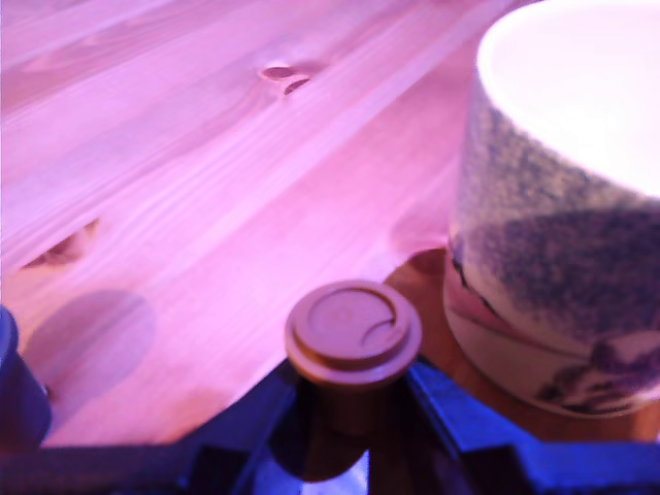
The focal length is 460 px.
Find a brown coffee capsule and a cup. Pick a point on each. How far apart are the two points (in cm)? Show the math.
Brown coffee capsule: pixel (354, 330), depth ≈ 9.5 cm
Cup: pixel (553, 278), depth ≈ 9.1 cm
Offset across the image ≈ 4.0 cm
Depth offset = 9.5 − 9.1 = 0.4 cm
Distance = √(offset across the image² + depth offset²) = √(4.0² + 0.4²) = 4.0 cm
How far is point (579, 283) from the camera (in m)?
0.087
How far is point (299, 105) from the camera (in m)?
0.229
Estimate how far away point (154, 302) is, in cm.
15.2
